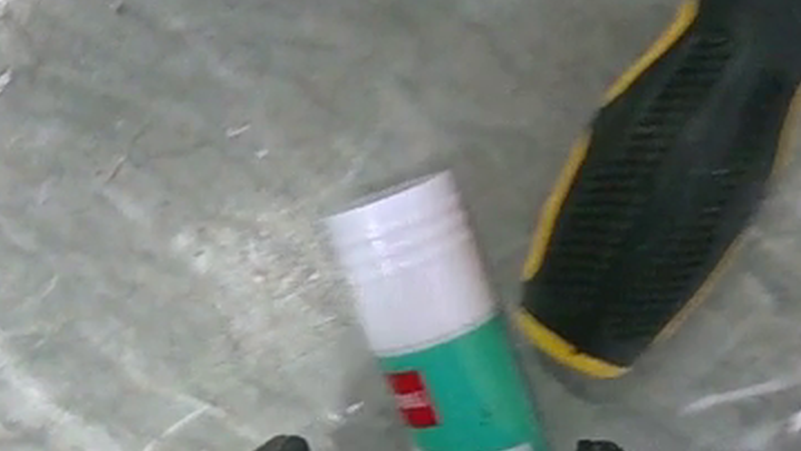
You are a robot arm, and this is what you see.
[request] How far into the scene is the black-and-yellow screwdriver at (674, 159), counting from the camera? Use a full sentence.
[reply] The picture puts the black-and-yellow screwdriver at (674, 159) at a depth of 12.0 cm.
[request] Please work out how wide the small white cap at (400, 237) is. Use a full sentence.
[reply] To grasp the small white cap at (400, 237), the gripper must open about 1.9 cm.
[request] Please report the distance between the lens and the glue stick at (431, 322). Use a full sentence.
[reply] The glue stick at (431, 322) is at a depth of 13.6 cm.
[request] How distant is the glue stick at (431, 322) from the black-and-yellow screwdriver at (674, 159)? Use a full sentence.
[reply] The real-world distance between the black-and-yellow screwdriver at (674, 159) and the glue stick at (431, 322) is approximately 4.0 cm.
